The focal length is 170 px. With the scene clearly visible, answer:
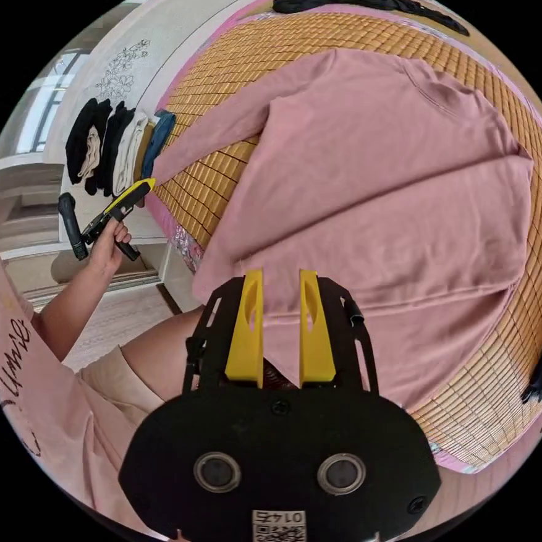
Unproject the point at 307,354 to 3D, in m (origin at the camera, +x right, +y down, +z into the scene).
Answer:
(0.015, 0.034, 0.065)

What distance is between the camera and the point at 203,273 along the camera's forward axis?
13.03 inches

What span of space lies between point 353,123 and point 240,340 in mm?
282

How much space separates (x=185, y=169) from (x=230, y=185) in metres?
0.179

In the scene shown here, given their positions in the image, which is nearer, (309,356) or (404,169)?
(309,356)

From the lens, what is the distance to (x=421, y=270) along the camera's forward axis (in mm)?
158

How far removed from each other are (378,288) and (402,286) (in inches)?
1.24

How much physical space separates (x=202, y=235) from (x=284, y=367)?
0.290 metres

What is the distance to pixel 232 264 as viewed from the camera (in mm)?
296

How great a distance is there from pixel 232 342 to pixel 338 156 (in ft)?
0.794

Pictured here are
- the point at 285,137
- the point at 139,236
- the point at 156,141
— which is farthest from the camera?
the point at 139,236

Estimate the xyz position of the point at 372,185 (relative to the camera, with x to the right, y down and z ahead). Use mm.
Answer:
(124, -107, 175)

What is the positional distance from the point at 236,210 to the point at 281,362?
0.865ft

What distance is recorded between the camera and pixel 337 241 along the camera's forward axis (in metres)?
0.208

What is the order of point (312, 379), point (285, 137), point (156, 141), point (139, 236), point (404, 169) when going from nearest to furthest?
point (312, 379), point (404, 169), point (285, 137), point (156, 141), point (139, 236)

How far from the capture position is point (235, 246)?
28.8cm

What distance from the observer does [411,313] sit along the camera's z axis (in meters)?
0.169

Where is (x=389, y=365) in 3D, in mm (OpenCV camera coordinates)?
(166, 135, 187)

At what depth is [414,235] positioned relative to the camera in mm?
158

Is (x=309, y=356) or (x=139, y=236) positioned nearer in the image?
(x=309, y=356)

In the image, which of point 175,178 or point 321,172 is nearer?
point 321,172

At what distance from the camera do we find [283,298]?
25.6 cm

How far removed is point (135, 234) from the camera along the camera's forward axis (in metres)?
1.023
